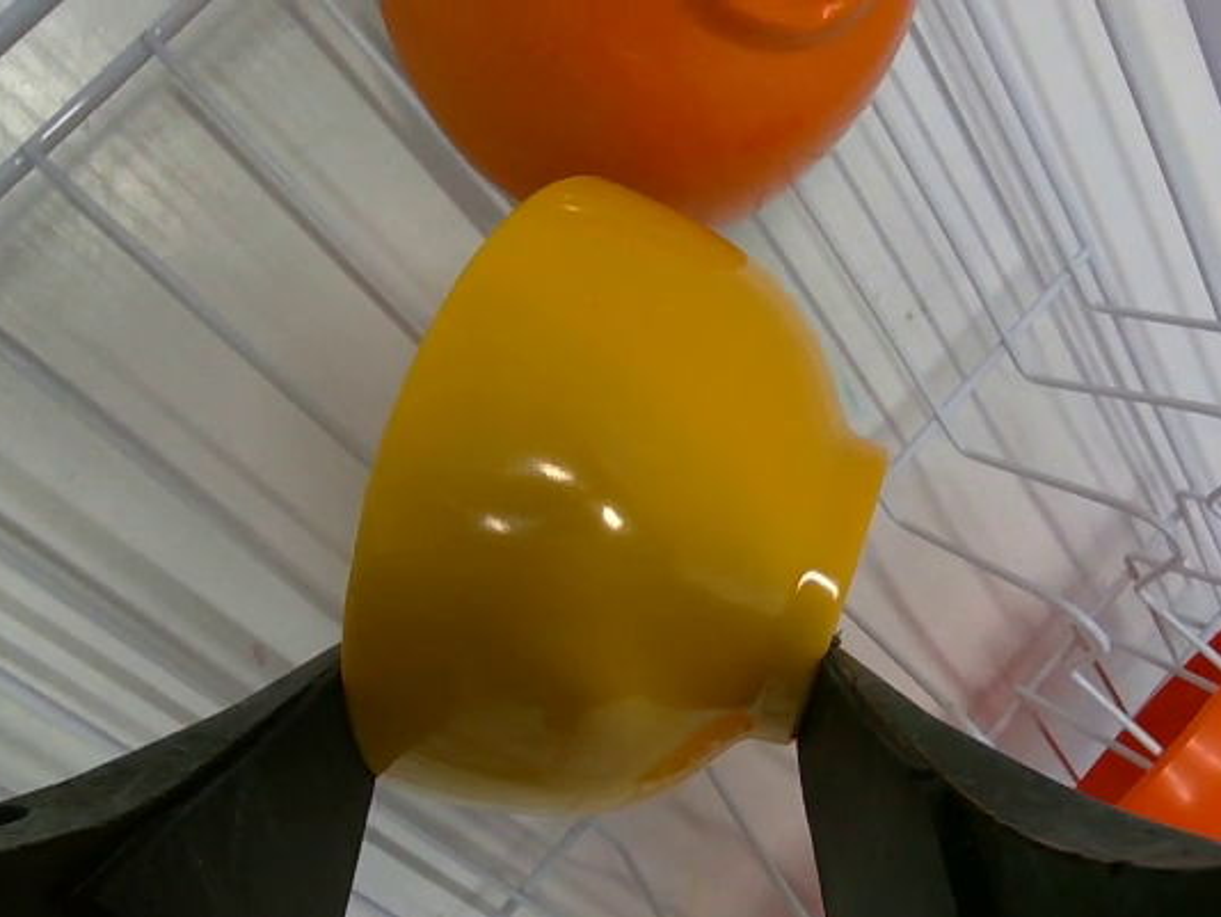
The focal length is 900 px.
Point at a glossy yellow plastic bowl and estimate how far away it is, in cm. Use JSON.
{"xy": [625, 490], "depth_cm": 11.5}
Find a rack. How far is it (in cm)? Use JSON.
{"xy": [172, 238], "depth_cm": 18.7}
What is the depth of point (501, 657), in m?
0.12
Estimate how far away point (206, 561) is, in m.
0.20
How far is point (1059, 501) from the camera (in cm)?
32.1
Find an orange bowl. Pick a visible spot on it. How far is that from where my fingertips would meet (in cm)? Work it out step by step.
Where the fingertips would meet: pixel (587, 655), depth ≈ 14.9 cm
Orange bowl: pixel (696, 104), depth ≈ 15.9 cm
Forward = object depth - fingertip depth = 15.9 - 14.9 = 1.0 cm
Right of the fingertips ≈ 1.9 cm
Down from the fingertips ≈ -9.6 cm
Distance = √(forward² + right² + down²) = √(1.0² + 1.9² + (-9.6)²) = 9.8 cm
